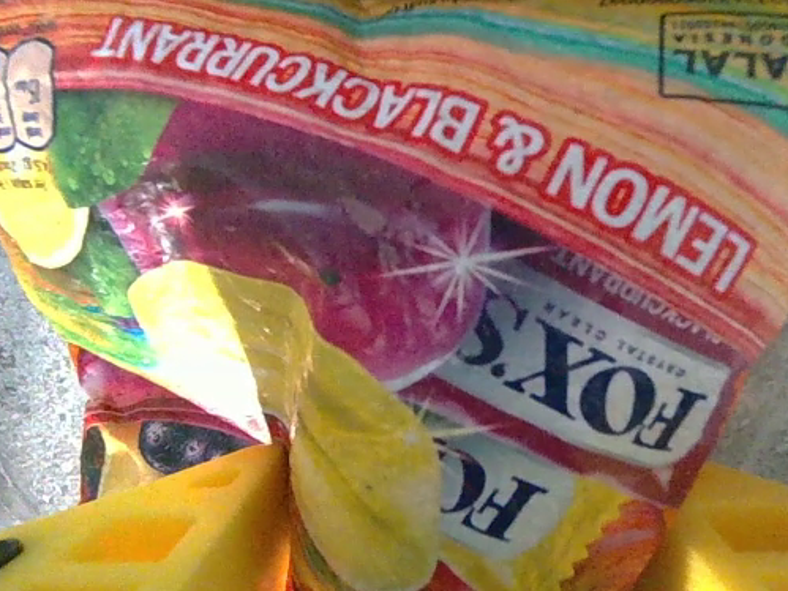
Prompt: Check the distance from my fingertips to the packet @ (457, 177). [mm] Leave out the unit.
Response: 54

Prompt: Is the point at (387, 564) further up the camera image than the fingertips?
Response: no

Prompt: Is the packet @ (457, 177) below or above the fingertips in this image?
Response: above

